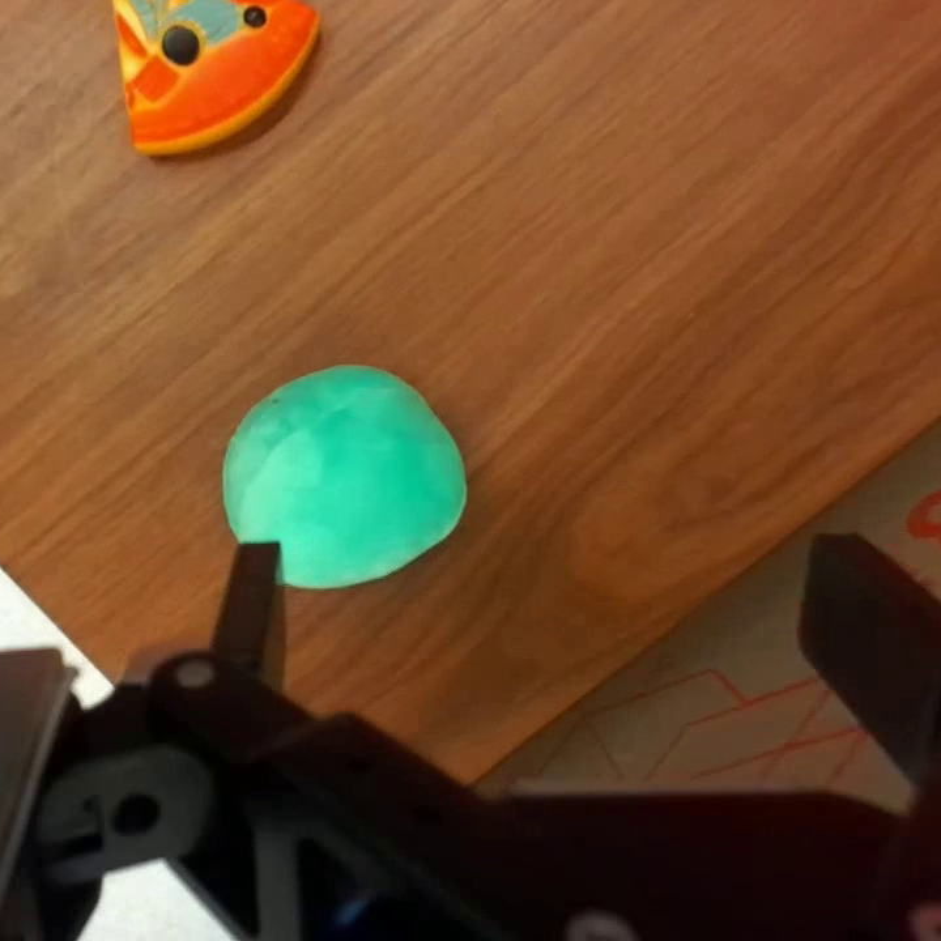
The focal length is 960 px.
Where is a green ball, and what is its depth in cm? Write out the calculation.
Position in the image: (344, 462)
Edges: (277, 391), (400, 566)
Apparent size = sqrt((400 - 277)^2 + (566 - 391)^2) = 214 px
Actual size ≈ 5.9 cm
Depth = focal length * actual size / apparent size = 960 * 5.9 / 214 = 26.5 cm
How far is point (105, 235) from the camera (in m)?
0.30
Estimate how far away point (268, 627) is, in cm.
12.9
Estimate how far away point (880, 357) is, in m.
0.31
